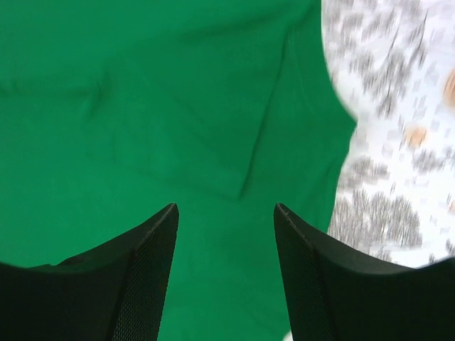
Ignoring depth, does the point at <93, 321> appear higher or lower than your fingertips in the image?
The point at <93, 321> is lower in the image.

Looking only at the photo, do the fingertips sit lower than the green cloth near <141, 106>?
Yes.

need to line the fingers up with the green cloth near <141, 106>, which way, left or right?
left

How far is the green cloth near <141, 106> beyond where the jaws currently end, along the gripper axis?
Roughly 129 mm ahead of the tips.

